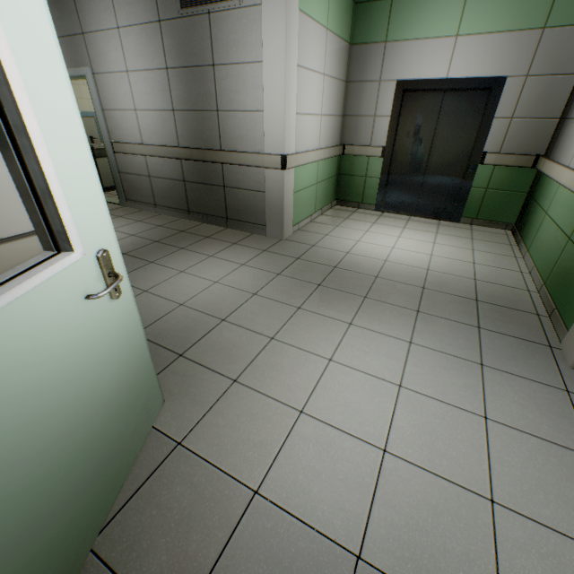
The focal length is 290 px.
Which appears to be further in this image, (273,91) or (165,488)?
(273,91)

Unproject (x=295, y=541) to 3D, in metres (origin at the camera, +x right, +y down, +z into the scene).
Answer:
(0.04, 1.08, 1.22)

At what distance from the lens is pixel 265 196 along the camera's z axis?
161 inches

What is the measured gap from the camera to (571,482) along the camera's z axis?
1.44 metres

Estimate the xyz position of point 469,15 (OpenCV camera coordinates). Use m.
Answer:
(2.52, -3.74, 3.96)

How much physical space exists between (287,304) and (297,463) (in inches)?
58.2

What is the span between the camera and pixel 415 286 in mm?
3115

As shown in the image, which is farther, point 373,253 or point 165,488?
point 373,253

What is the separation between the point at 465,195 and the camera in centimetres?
486

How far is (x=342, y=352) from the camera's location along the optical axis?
2.21 meters

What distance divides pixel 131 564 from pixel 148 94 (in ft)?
17.2

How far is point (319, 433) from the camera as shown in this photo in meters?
1.64

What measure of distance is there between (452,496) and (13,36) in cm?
234

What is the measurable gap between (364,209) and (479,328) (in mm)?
3796

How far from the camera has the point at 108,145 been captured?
509cm

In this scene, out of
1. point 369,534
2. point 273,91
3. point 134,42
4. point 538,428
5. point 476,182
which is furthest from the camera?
point 476,182

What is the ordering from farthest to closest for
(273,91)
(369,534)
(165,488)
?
(273,91) > (165,488) > (369,534)

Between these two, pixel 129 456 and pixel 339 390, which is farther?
pixel 339 390

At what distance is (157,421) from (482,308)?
2.92 metres

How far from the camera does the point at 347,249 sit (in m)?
3.96

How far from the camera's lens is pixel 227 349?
2219 mm

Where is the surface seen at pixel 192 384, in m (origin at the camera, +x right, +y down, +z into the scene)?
(-0.63, 0.65, 1.92)

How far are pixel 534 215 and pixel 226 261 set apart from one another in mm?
4168
